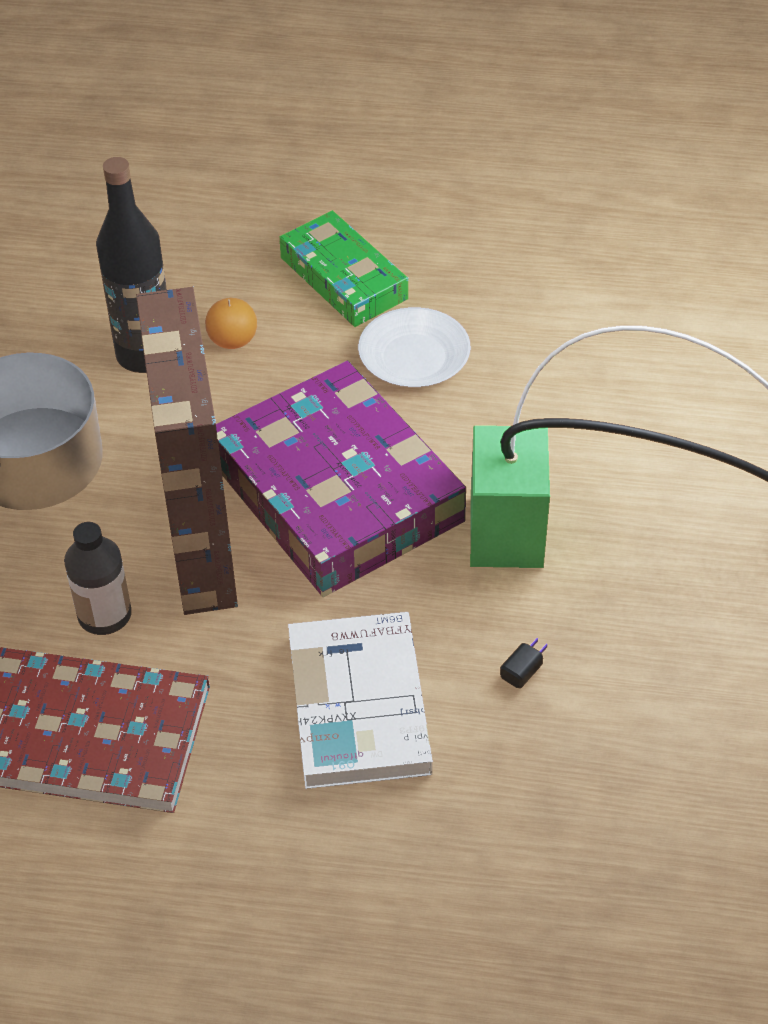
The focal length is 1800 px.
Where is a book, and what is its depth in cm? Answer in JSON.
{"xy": [97, 728], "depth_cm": 190.7}
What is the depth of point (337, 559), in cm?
200.8
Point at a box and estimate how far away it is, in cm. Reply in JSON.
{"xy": [338, 477], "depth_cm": 207.5}
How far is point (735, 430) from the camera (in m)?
2.20
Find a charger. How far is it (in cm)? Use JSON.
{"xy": [522, 664], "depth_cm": 195.1}
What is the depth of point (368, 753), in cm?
187.8
